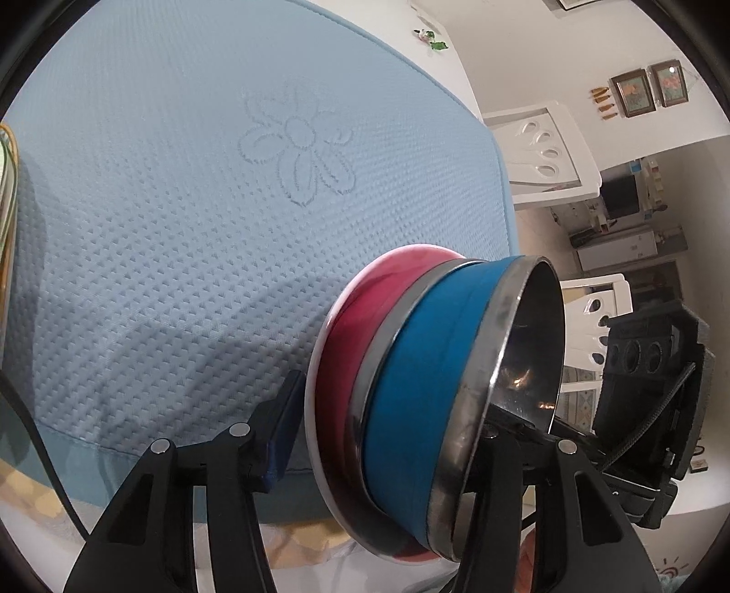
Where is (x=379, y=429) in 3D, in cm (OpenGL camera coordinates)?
(0.5, -3.7, -7.6)

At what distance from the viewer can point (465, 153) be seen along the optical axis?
0.928 ft

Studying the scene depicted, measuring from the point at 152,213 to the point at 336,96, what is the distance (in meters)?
0.168

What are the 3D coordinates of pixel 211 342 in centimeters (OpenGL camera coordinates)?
(-6.8, -1.7, -11.3)

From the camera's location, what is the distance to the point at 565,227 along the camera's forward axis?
350.2cm

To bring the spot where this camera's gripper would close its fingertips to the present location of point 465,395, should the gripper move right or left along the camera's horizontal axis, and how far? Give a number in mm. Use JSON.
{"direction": "right", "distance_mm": 25}

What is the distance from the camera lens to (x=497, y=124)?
0.652m

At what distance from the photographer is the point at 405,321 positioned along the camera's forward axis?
0.086 m

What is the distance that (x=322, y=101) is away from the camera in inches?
6.75

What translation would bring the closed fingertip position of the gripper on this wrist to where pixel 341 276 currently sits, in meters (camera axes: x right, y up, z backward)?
(-0.012, 0.050, -0.028)

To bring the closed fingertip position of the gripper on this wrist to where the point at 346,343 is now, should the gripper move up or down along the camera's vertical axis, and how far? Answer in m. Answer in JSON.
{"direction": "up", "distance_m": 0.021}

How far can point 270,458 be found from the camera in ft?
0.228

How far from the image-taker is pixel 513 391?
133mm

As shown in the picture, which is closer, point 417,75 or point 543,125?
point 417,75

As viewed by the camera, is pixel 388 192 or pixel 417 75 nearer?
pixel 388 192

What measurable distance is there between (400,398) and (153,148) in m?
0.166

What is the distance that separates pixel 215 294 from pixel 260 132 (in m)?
0.103

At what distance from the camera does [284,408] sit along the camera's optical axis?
0.296 feet

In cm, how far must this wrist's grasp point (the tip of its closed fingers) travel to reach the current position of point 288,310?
4.9

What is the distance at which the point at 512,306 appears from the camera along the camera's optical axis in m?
0.068

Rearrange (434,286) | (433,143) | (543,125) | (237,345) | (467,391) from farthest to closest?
(543,125), (433,143), (237,345), (434,286), (467,391)

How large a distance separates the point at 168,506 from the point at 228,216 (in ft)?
0.415

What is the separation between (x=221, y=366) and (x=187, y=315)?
0.028 meters

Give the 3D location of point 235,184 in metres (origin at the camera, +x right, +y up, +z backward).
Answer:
(-0.067, 0.063, -0.129)

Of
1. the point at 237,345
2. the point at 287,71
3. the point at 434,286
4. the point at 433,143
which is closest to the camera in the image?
the point at 434,286

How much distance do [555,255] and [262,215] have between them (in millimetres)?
3872
